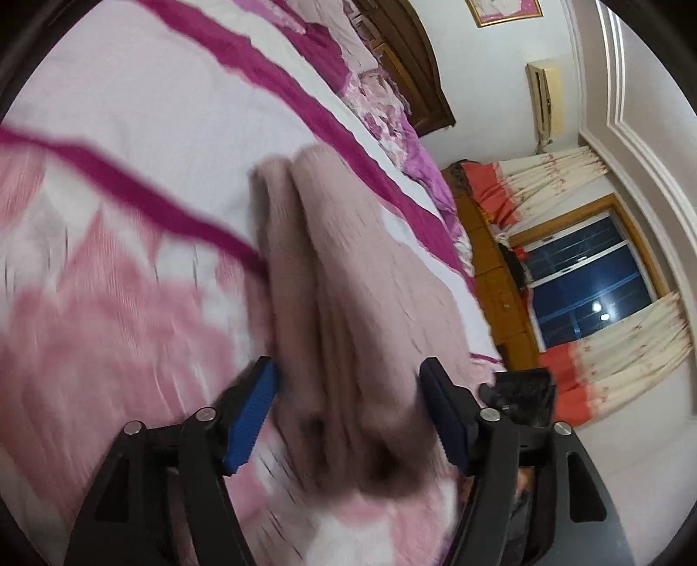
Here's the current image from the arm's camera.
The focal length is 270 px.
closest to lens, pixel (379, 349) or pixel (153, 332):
pixel (153, 332)
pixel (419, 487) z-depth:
9 cm
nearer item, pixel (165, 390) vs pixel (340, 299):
pixel (165, 390)
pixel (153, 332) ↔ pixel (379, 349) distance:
8 cm
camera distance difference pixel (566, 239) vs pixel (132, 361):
184 cm
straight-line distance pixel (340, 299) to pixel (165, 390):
8 cm
